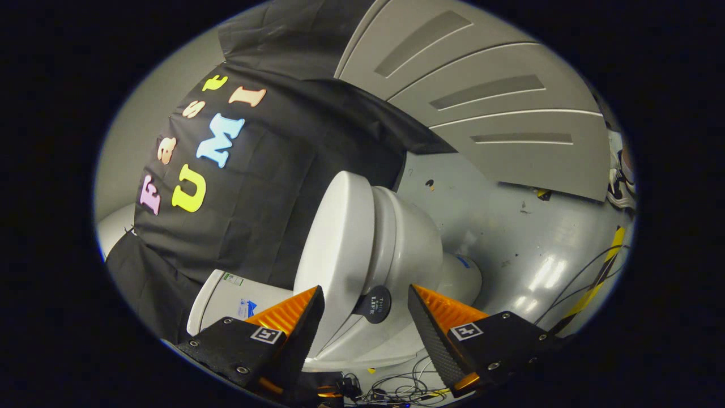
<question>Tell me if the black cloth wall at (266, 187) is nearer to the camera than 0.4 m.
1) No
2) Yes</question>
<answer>1</answer>
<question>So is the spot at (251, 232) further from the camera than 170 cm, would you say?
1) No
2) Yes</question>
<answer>1</answer>
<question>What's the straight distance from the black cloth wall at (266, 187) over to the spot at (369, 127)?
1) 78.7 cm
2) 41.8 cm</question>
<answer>1</answer>
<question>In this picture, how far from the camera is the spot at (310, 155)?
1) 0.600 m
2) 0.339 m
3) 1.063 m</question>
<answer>3</answer>
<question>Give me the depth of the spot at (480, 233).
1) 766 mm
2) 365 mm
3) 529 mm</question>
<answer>3</answer>
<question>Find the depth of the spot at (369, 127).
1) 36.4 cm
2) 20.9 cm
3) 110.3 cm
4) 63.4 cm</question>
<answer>3</answer>
